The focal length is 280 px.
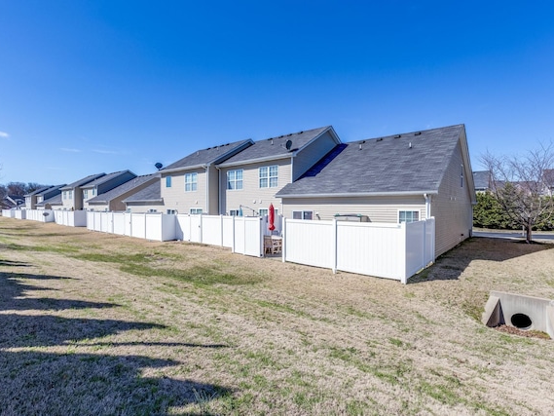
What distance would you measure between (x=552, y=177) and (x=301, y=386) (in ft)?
76.3

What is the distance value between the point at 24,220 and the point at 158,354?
5541cm

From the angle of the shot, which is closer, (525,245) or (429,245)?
(429,245)

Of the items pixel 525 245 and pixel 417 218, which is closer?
pixel 417 218

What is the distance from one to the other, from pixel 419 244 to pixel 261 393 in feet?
26.5

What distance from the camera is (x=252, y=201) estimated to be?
19.5 meters

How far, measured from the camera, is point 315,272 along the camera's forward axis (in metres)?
9.25

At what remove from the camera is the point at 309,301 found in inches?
250

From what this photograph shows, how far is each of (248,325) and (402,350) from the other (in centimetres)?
241

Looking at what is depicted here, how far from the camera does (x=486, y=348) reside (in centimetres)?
438

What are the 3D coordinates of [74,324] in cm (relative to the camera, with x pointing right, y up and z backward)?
(-328, -189, -440)

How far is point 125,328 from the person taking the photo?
4.34 m

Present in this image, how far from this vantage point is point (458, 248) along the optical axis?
47.9 ft

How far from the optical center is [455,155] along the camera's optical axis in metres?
14.8

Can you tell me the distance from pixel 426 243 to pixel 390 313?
5.53m

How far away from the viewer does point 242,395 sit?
2843 millimetres

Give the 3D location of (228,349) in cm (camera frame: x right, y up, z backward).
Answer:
(-68, -197, -385)

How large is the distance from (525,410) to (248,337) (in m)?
3.26

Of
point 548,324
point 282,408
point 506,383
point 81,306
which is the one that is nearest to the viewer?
point 282,408

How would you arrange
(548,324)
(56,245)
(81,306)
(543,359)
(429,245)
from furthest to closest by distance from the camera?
(56,245) → (429,245) → (548,324) → (81,306) → (543,359)

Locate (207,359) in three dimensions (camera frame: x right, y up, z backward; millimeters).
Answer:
(-887, -1938, -3516)

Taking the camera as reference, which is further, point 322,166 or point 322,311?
point 322,166

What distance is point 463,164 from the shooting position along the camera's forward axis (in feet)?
56.0
